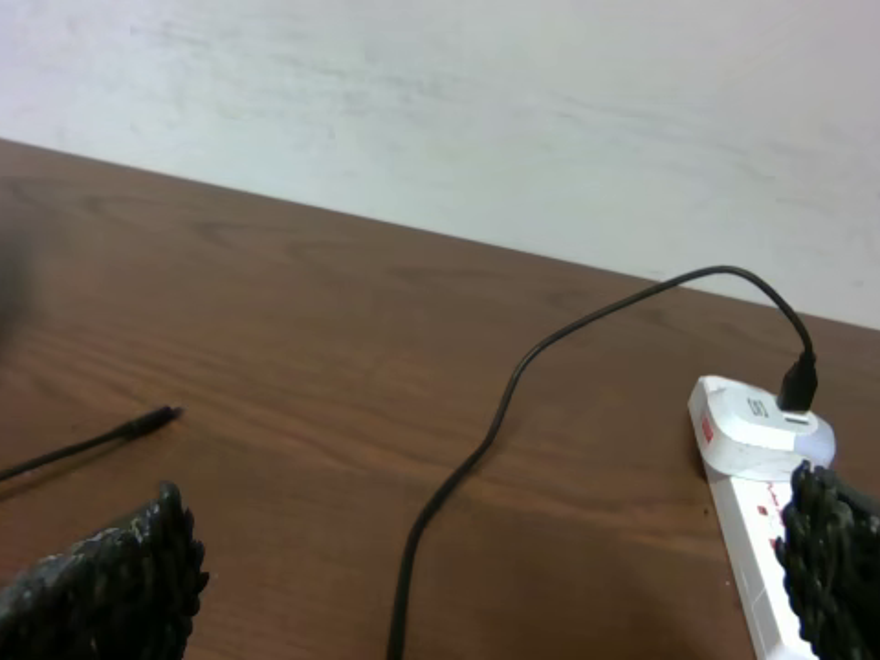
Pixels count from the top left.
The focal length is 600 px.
Estimate the straight-line distance from the gripper tips to the white power strip seen at [748, 501]. Report lengths in millimeters. Answer: Roughly 276 mm
